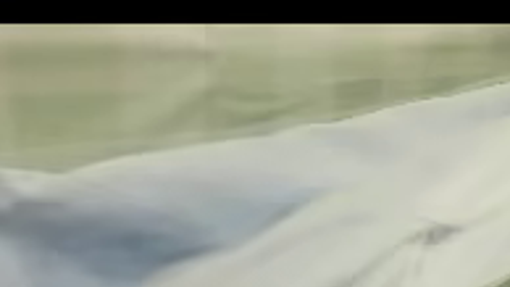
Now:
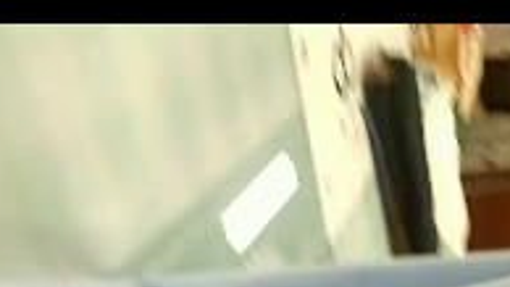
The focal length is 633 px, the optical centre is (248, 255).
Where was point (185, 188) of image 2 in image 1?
out of view
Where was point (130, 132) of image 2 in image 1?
out of view
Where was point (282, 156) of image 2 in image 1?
out of view
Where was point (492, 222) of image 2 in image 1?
out of view
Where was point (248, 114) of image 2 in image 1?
out of view
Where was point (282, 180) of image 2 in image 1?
out of view
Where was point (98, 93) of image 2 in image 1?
out of view
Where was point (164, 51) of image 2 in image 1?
out of view
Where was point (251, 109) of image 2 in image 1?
out of view
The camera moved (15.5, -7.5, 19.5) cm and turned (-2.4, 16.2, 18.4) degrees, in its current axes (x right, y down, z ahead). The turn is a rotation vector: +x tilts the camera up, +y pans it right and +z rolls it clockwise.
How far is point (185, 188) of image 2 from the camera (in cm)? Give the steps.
Same point in image 1: out of view, so can't triangulate
Depth ≈ 45.0 cm
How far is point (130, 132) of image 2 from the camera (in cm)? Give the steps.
Same point in image 1: out of view, so can't triangulate
Depth ≈ 39.1 cm
